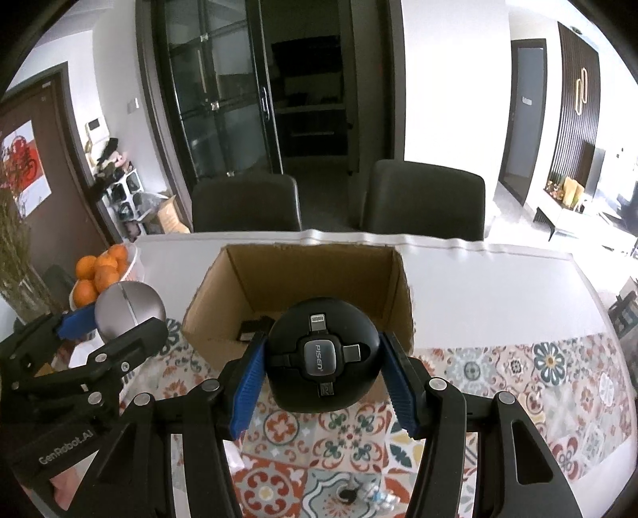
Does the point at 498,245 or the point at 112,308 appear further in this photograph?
the point at 498,245

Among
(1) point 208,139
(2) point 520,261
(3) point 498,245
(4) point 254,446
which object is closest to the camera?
(4) point 254,446

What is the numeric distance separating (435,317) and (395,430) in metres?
0.208

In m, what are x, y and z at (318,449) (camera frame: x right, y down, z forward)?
(-0.005, 0.226, 0.260)

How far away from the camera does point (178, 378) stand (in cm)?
33.7

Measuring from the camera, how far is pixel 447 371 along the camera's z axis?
319mm

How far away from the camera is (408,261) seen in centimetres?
50.0

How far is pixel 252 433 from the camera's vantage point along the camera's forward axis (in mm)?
277

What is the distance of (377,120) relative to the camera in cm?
122.7

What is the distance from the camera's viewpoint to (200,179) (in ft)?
5.164

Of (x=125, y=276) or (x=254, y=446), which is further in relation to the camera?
(x=125, y=276)

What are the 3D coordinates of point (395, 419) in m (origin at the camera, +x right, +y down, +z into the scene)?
(0.098, 0.196, 0.279)

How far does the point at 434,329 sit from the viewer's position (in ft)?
1.233

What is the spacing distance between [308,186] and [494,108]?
1931 mm

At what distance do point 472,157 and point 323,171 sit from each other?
1917 mm

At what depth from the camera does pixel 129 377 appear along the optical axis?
305mm

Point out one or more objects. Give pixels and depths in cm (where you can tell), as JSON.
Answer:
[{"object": "silver case", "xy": [130, 309], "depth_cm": 10.9}, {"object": "patterned runner", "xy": [518, 379], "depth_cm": 27.8}, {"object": "black round PISEN cable adapter", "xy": [323, 365]}]

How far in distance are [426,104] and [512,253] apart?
926 millimetres
